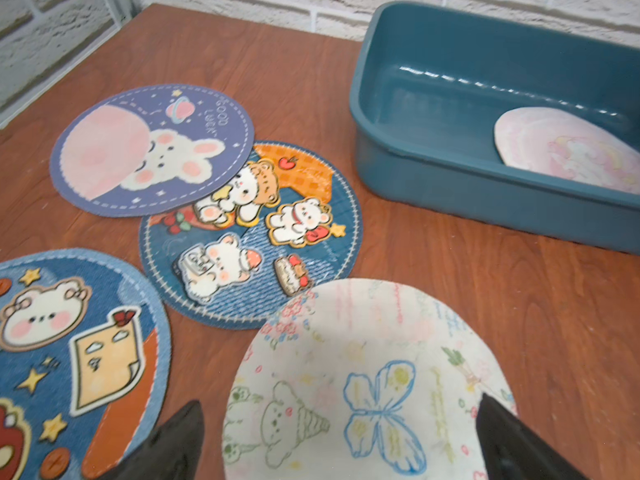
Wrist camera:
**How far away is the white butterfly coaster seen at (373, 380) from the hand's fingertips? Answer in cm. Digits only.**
9.4

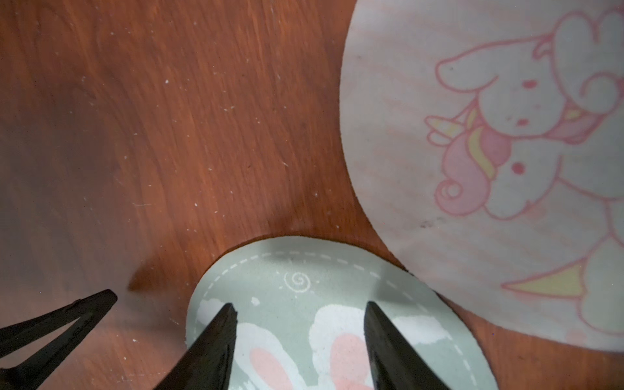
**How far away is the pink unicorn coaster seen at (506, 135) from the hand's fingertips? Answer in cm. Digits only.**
10.2

